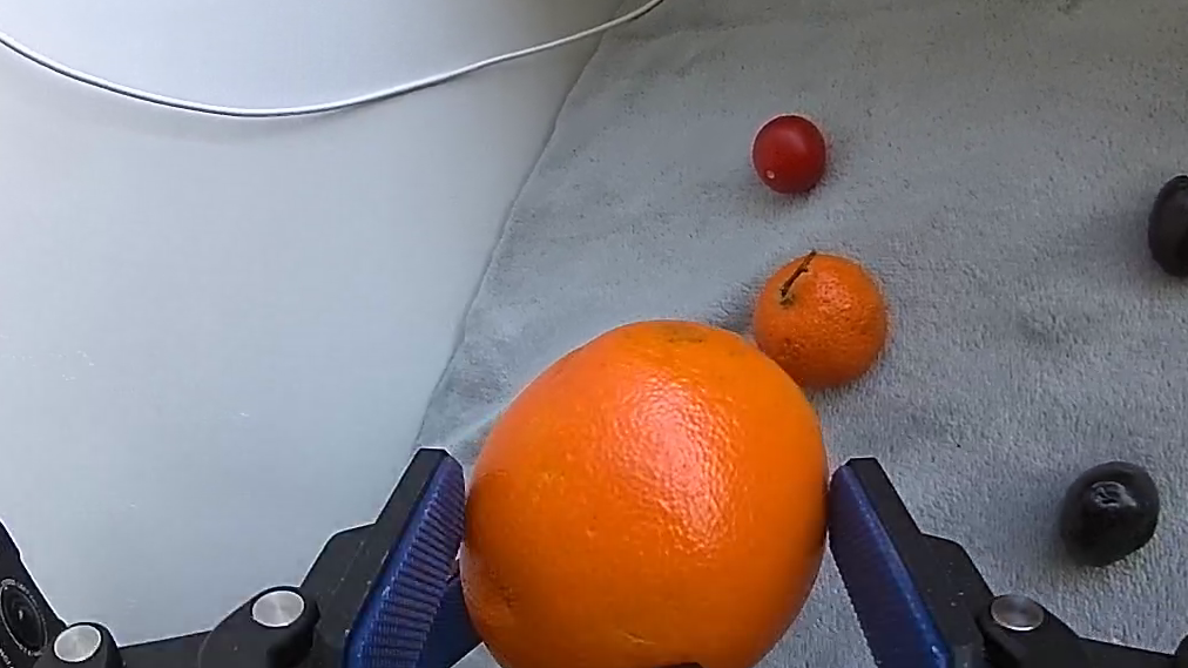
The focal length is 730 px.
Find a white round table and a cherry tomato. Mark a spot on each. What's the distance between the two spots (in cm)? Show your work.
White round table: at (107, 13), depth ≈ 20.7 cm
Cherry tomato: at (790, 154), depth ≈ 22.5 cm
Offset in the image plane ≈ 25.9 cm
Depth offset = 22.5 - 20.7 = 1.8 cm
Distance = sqrt(offset in the image plane^2 + depth offset^2) = sqrt(25.9^2 + 1.8^2) = 26.0 cm
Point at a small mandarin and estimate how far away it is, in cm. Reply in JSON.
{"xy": [819, 321], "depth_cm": 18.2}
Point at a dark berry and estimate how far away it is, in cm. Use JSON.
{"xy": [1109, 512], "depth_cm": 12.1}
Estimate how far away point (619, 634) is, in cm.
10.0
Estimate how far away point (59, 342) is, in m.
0.21
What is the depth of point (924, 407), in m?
0.18
